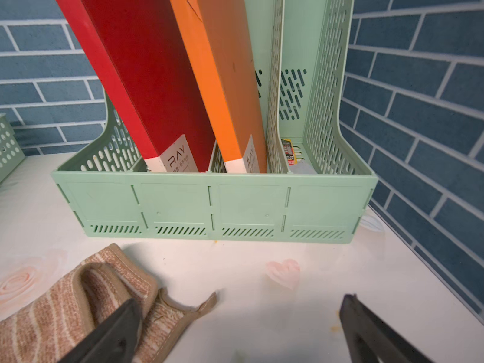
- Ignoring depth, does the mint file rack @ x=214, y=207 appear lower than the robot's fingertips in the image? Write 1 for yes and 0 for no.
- 0
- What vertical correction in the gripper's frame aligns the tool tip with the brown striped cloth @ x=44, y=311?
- 7.3 cm down
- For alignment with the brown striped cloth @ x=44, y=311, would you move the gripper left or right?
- Left
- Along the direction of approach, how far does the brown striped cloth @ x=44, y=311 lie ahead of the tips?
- 4.4 cm
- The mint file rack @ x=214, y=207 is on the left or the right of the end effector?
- Left
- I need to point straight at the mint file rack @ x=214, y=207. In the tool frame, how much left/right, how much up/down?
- 2.2 cm left and 3.2 cm down
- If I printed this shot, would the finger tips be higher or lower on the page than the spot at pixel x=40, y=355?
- Higher
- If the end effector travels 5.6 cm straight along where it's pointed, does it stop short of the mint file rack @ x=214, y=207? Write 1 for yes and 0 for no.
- 1
